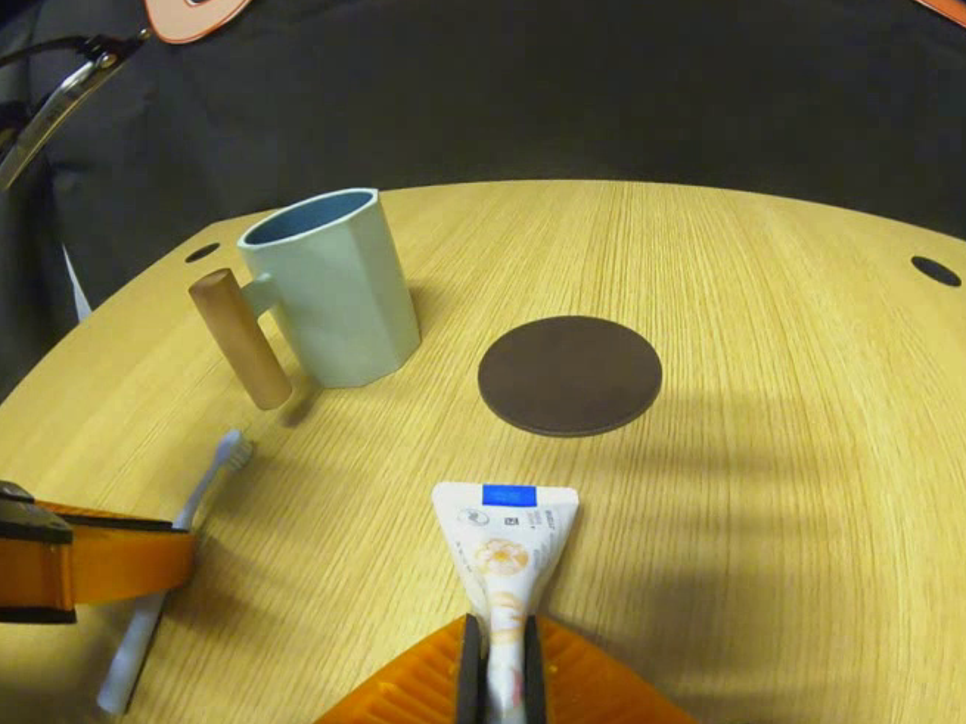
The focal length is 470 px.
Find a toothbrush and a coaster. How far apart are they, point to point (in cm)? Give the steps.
Toothbrush: pixel (130, 656), depth ≈ 13.5 cm
Coaster: pixel (568, 375), depth ≈ 22.3 cm
Difference across the image ≈ 24.2 cm
Depth difference = 22.3 − 13.5 = 8.8 cm
Distance = √(difference across the image² + depth difference²) = √(24.2² + 8.8²) = 25.8 cm
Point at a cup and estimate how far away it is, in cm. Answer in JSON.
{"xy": [328, 289], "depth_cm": 19.7}
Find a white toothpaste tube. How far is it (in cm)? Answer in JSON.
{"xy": [505, 552], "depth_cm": 14.5}
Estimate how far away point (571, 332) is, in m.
0.24
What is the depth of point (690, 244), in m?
0.30
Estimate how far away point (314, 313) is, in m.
0.21
